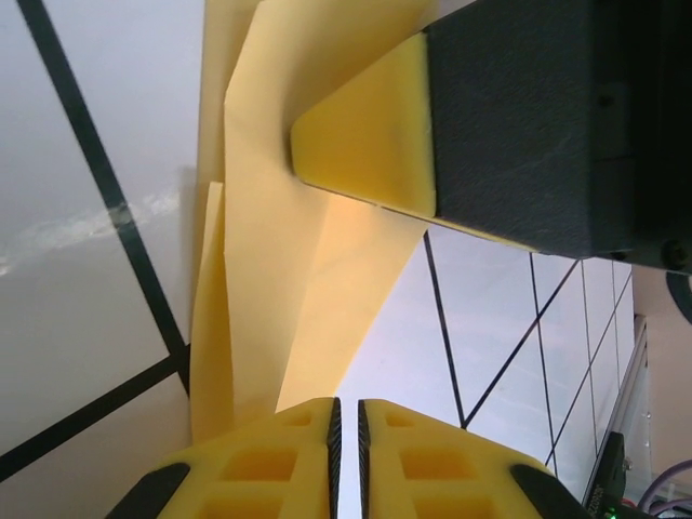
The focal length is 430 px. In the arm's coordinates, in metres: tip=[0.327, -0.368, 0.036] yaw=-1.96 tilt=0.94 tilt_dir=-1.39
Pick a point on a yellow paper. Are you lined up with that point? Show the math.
Yellow paper: pixel (306, 45)
Spot straight below the gripper: (275, 393)
Error right in the image ≈ 0.007 m
Error up in the image ≈ 0.091 m
Image right, in the arm's axes = (cos(yaw), sin(yaw)) = (cos(-1.96), sin(-1.96)) = (-0.379, -0.925)
Image up, in the arm's axes = (-sin(yaw), cos(yaw)) = (0.925, -0.379)
Move = error right * image right + error up * image up = 0.007 * (-0.379, -0.925) + 0.091 * (0.925, -0.379) = (0.082, -0.041) m
Target = tip + move = (0.327, -0.368) + (0.082, -0.041) = (0.409, -0.409) m
Distance to move = sqrt(0.082^2 + (-0.041)^2) = 0.092 m
Lined up (within 0.02 m)? 0.092 >= 0.02, so no
